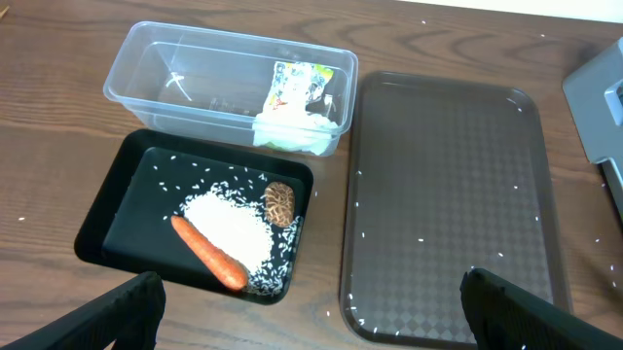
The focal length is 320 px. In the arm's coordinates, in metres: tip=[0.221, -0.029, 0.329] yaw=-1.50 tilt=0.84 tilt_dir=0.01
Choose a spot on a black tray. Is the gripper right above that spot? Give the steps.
Black tray: at (128, 241)
Where the gripper would land: (296, 298)
Offset right in the picture ≈ -0.226 m
Offset up in the picture ≈ 0.068 m
Picture right, in the arm's axes = (cos(yaw), sin(yaw)) = (cos(-1.50), sin(-1.50)) = (0.071, -0.997)
Picture up, in the arm's axes = (-sin(yaw), cos(yaw)) = (0.997, 0.071)
Move = offset right × picture right + offset up × picture up = -0.226 × (0.071, -0.997) + 0.068 × (0.997, 0.071) = (0.052, 0.230) m
Target = tip + move = (0.221, -0.029) + (0.052, 0.230) = (0.273, 0.201) m
Distance to move = √(0.052² + 0.230²) = 0.236 m
Lined up (within 0.02 m)? 0.236 ≥ 0.02, so no
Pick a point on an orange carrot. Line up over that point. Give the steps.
Orange carrot: at (224, 265)
Where the gripper would land: (296, 298)
Offset right in the picture ≈ -0.091 m
Offset up in the picture ≈ 0.037 m
Picture right, in the arm's axes = (cos(yaw), sin(yaw)) = (cos(-1.50), sin(-1.50)) = (0.071, -0.997)
Picture up, in the arm's axes = (-sin(yaw), cos(yaw)) = (0.997, 0.071)
Move = offset right × picture right + offset up × picture up = -0.091 × (0.071, -0.997) + 0.037 × (0.997, 0.071) = (0.030, 0.093) m
Target = tip + move = (0.221, -0.029) + (0.030, 0.093) = (0.251, 0.064) m
Distance to move = √(0.030² + 0.093²) = 0.098 m
Already lined up (within 0.02 m)? 0.098 ≥ 0.02, so no
